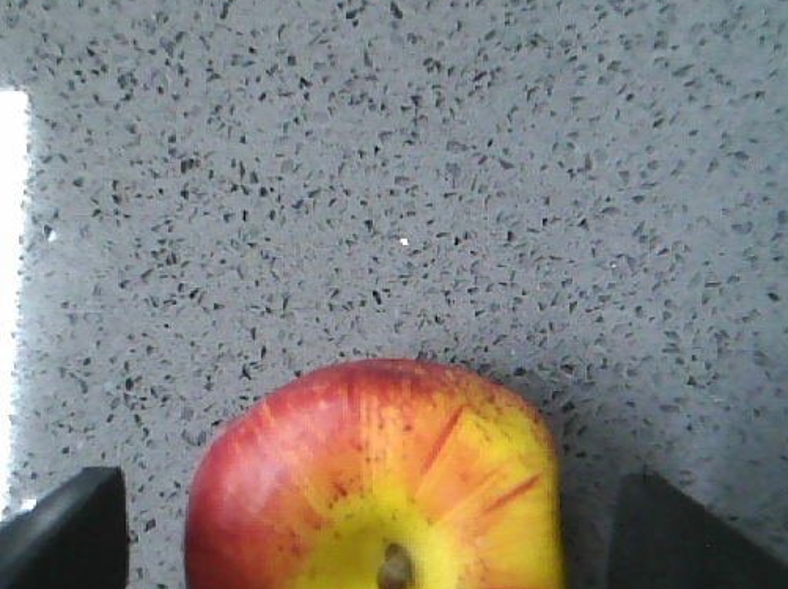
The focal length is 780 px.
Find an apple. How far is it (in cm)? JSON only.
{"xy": [375, 550], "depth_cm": 11.4}
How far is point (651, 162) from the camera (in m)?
0.172
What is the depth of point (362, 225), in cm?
17.5
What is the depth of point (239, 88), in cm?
17.7
